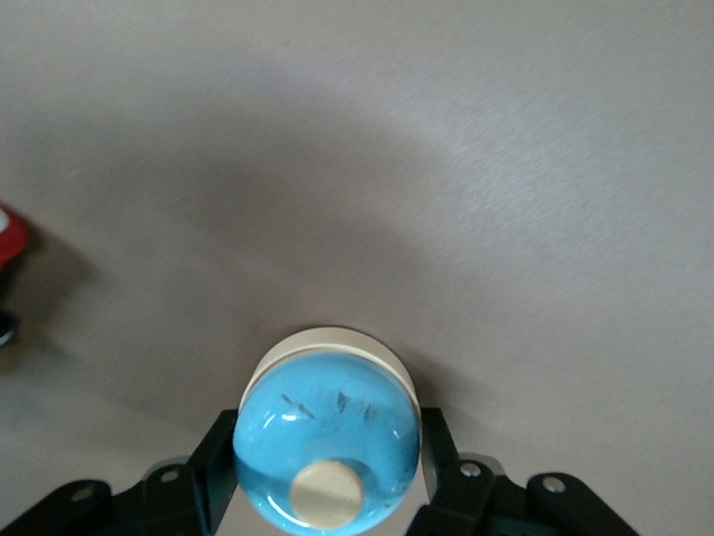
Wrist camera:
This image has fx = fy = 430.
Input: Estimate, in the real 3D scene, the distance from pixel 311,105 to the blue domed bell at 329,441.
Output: It's about 3.9 inches.
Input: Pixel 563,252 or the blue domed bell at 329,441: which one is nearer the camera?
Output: The blue domed bell at 329,441.
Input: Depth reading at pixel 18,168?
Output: About 5.3 inches from the camera.
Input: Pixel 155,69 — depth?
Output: It's about 5.1 inches away.
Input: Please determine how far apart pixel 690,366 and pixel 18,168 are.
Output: Just about 9.2 inches.
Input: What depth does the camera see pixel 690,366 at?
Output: 5.9 inches from the camera.
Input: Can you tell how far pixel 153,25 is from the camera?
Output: It's 5.0 inches away.
